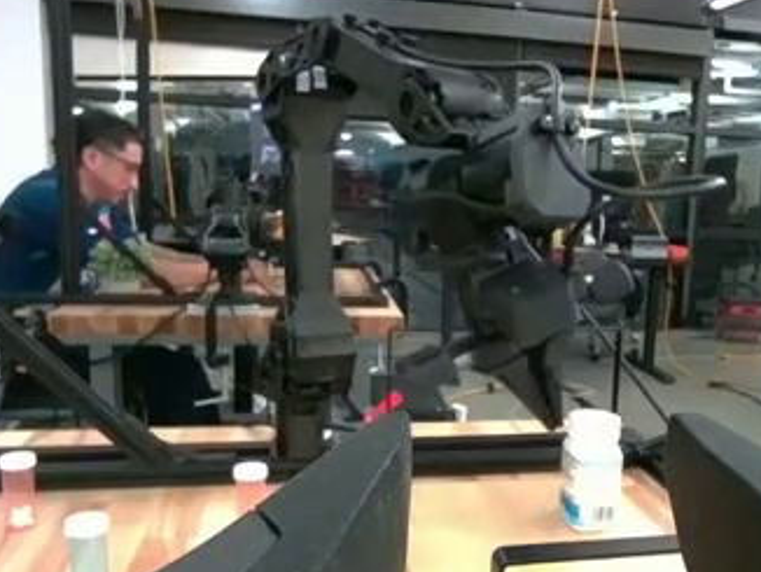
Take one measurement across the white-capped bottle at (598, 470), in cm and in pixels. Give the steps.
True span ≈ 4.5 cm
Edges: (563, 470), (622, 470)
Apparent span = 622 − 563 = 59 px
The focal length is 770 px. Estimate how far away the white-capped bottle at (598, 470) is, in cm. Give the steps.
Distance from the camera = focal length × true span / apparent span = 770 × 4.5 / 59 = 58.7 cm
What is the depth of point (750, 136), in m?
4.925
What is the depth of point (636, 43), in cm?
477.1
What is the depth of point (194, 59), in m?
4.222
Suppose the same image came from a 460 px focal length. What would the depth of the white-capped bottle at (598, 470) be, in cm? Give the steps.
Distance from the camera = focal length × true span / apparent span = 460 × 4.5 / 59 = 35.1 cm
